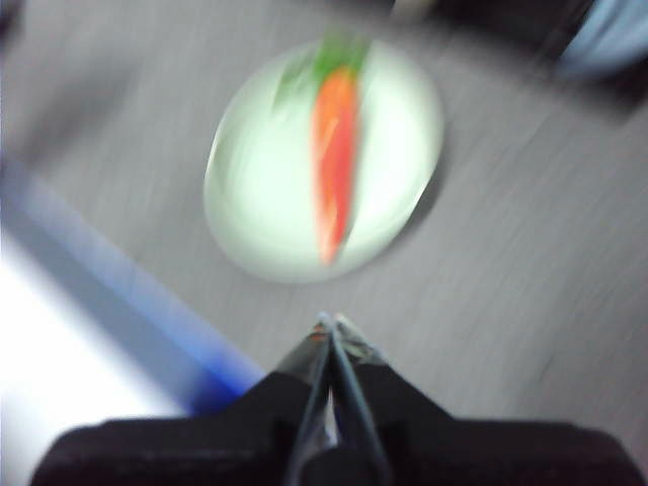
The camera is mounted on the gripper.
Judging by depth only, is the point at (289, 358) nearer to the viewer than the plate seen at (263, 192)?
Yes
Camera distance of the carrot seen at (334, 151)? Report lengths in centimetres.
39.0 cm
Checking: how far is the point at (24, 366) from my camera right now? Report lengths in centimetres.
39.5 cm
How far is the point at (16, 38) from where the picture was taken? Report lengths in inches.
23.4 in
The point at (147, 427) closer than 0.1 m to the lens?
Yes
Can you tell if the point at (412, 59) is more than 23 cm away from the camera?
Yes
